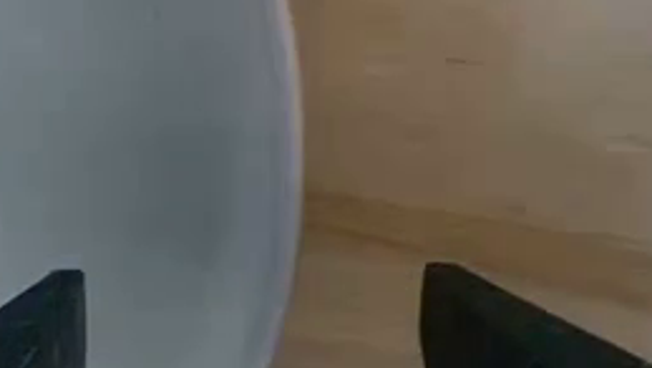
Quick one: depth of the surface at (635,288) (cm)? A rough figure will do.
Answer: Its depth is about 12 cm.
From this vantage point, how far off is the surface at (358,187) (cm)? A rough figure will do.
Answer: Depth: 12 cm.
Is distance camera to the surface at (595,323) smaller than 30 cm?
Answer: Yes.
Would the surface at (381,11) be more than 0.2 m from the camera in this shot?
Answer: No.
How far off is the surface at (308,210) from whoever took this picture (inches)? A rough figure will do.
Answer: It's roughly 5 in from the lens.
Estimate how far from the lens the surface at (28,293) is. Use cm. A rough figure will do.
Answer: Depth: 9 cm.
